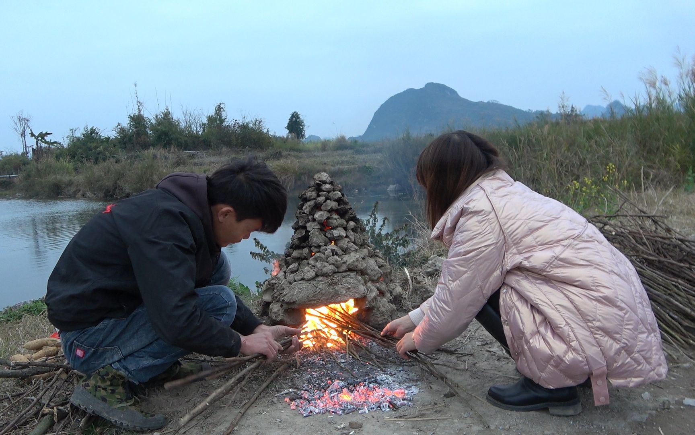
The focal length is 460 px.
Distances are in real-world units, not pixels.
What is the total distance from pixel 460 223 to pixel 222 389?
146 centimetres

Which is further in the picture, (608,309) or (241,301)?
(241,301)

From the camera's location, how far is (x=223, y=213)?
2.19 m

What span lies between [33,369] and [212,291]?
125 centimetres

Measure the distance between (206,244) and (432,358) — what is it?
158cm

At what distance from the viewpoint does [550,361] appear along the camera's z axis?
1865 mm

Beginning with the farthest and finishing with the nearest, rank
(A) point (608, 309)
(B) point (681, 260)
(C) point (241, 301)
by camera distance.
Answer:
(B) point (681, 260) → (C) point (241, 301) → (A) point (608, 309)

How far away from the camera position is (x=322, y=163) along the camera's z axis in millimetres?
10102

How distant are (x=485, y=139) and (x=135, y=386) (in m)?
2.19

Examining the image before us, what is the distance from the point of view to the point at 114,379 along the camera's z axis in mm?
2236

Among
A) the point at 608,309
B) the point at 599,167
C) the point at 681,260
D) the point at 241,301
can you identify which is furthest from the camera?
the point at 599,167

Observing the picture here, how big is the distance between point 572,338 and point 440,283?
0.57 metres

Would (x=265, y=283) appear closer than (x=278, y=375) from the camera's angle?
No

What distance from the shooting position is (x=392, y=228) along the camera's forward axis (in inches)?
271

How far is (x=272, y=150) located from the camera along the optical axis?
11.8 m

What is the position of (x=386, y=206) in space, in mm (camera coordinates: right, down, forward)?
(815, -221, 9602)

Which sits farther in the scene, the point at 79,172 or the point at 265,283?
the point at 79,172

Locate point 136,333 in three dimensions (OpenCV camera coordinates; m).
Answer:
(-1.02, 0.56, 2.24)

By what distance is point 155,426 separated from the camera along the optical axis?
2.17 m

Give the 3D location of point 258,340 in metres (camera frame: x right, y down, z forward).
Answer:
(-0.46, 0.62, 2.35)

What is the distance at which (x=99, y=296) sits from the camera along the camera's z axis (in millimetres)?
2127

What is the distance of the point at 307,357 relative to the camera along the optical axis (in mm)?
2922

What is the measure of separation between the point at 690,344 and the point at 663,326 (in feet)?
0.57
